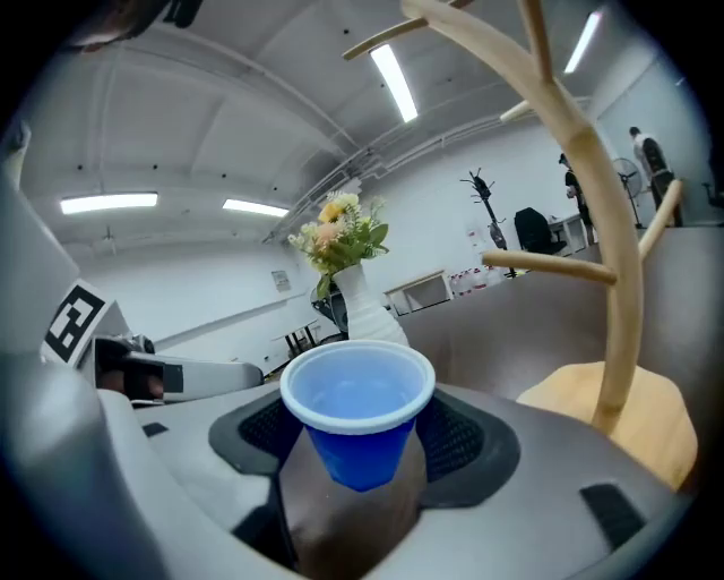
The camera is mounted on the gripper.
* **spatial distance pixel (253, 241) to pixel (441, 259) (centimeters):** 403
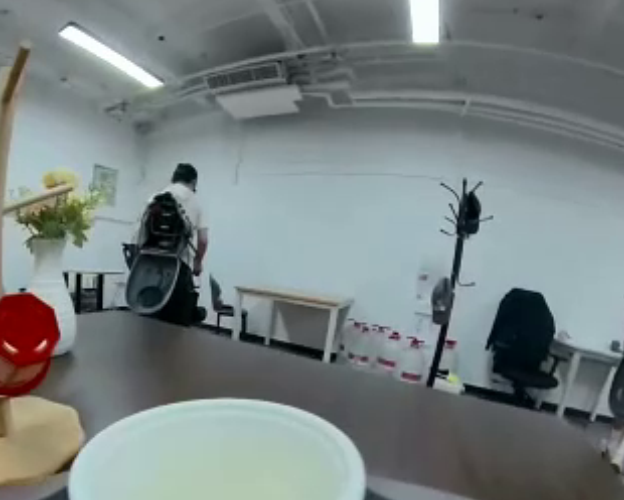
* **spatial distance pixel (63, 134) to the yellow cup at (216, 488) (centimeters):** 435
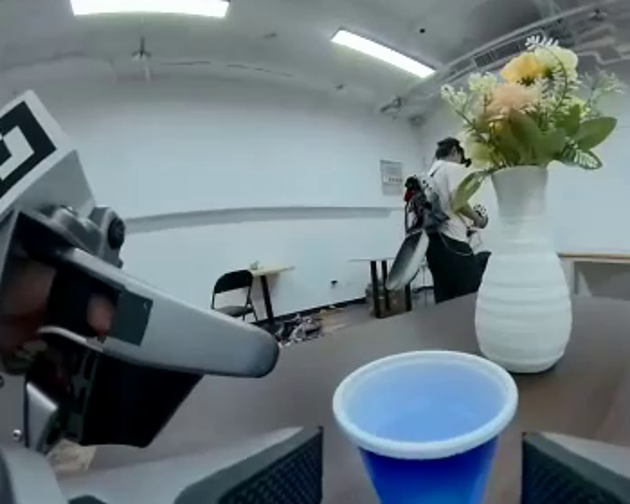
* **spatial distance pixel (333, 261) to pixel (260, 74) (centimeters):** 254
